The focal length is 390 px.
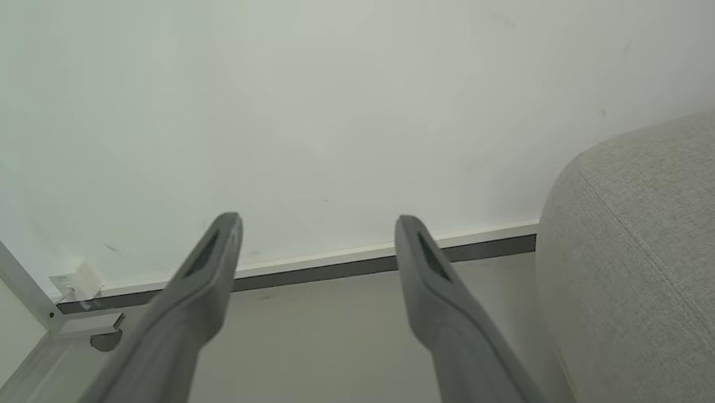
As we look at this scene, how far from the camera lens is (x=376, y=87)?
2.092 feet

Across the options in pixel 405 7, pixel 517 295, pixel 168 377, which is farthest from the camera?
pixel 517 295

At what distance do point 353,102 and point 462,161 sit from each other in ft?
0.71

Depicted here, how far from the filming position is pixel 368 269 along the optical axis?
2.765 feet

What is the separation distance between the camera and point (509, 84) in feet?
2.04

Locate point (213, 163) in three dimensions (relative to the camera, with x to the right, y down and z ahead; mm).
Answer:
(-281, -75, 734)

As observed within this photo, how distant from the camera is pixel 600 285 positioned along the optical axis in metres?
0.34

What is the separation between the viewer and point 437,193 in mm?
734

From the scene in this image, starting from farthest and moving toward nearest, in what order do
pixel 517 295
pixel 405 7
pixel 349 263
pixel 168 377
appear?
pixel 349 263 → pixel 517 295 → pixel 405 7 → pixel 168 377

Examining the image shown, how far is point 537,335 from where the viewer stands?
2.075ft

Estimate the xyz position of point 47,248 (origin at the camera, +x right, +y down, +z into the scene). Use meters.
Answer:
(-0.775, 0.118, 0.901)

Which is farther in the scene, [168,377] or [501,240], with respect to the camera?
[501,240]

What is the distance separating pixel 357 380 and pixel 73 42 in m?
0.76

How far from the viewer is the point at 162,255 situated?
877mm

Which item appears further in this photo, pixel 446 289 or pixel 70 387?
pixel 70 387

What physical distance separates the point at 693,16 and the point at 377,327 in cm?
66.8

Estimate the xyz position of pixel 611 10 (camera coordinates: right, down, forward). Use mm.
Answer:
(348, -262, 557)

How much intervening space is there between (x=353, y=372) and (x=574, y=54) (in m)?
0.60

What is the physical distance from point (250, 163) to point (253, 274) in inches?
10.86

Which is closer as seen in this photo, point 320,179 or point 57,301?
point 320,179

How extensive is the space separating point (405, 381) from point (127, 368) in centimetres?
62.8

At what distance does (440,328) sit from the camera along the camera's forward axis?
0.08 meters

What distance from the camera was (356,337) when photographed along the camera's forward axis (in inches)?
28.36
